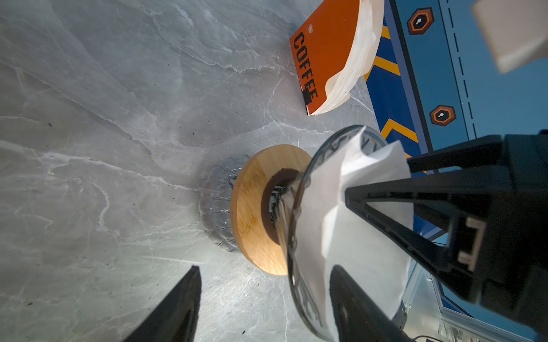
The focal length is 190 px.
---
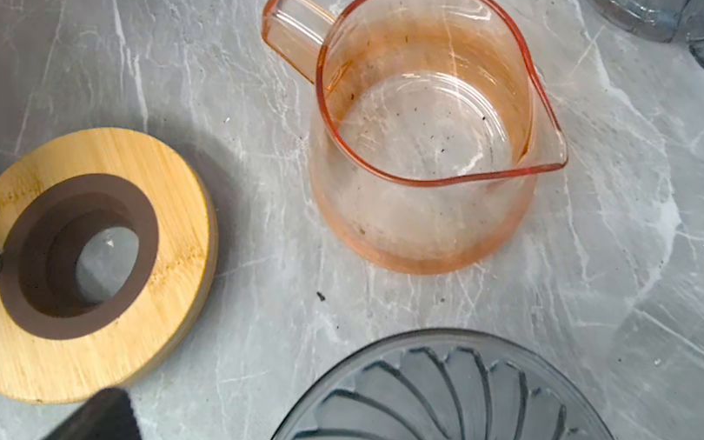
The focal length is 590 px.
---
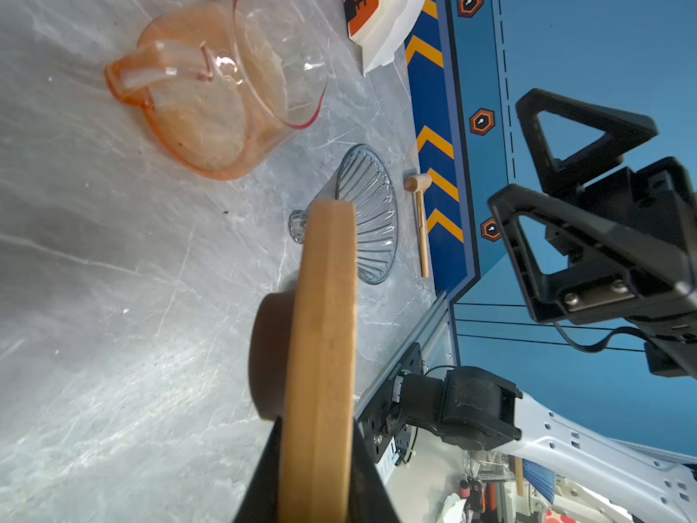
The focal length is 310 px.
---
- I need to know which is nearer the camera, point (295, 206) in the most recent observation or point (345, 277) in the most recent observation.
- Point (345, 277) in the most recent observation.
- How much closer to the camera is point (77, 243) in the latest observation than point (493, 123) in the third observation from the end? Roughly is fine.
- 24 cm.
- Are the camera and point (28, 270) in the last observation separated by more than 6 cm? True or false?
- True.
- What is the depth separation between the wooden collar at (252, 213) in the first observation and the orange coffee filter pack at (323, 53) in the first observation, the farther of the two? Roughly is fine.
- 14 cm.
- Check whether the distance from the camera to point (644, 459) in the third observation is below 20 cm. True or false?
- False.
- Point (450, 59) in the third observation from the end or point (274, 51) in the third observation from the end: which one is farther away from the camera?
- Point (450, 59) in the third observation from the end.
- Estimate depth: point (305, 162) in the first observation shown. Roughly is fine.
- 18 cm.
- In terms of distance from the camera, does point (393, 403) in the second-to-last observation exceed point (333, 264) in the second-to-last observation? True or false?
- False.
